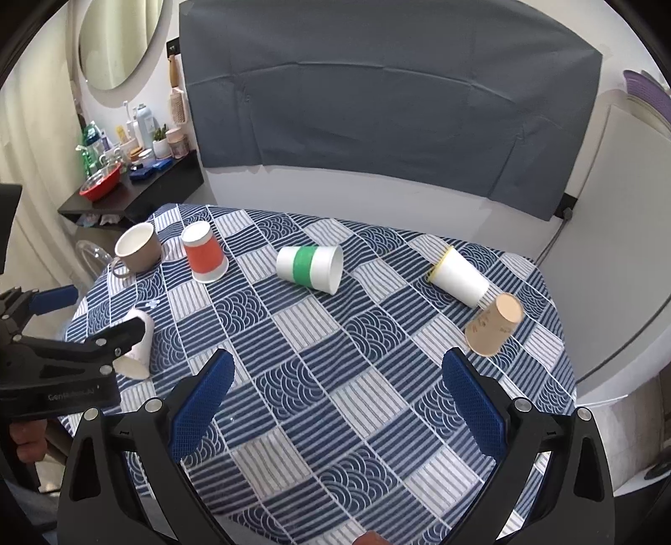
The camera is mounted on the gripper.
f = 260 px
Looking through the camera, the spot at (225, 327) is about 36.3cm away.
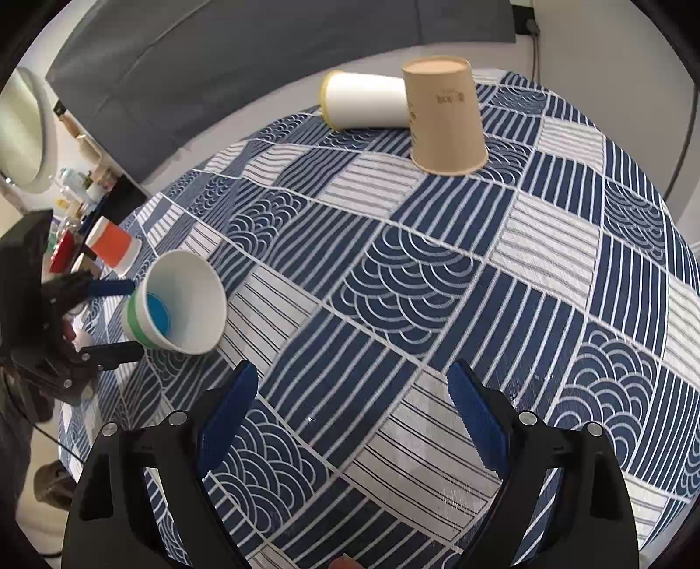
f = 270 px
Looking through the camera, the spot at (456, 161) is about 18.0cm away.
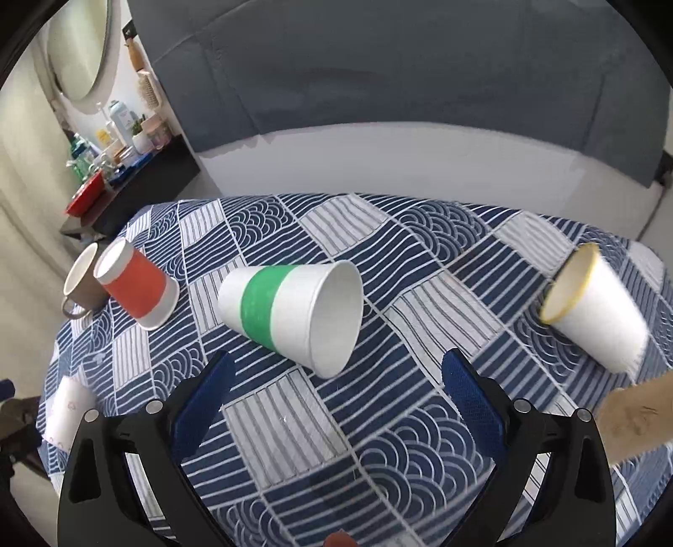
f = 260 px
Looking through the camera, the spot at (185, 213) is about 35.1cm away.
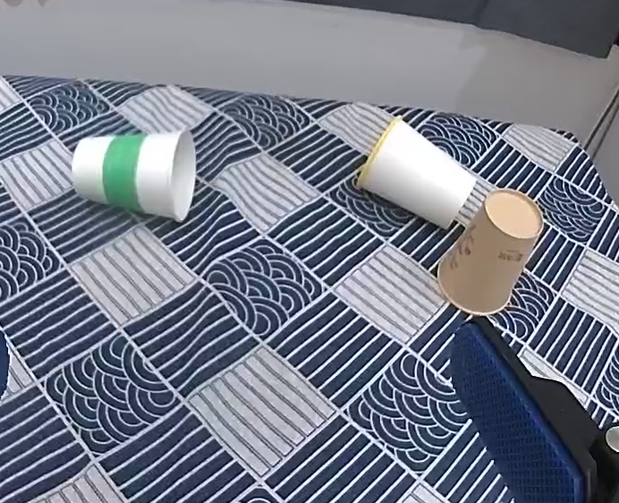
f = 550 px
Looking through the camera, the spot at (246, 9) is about 73.0cm away.
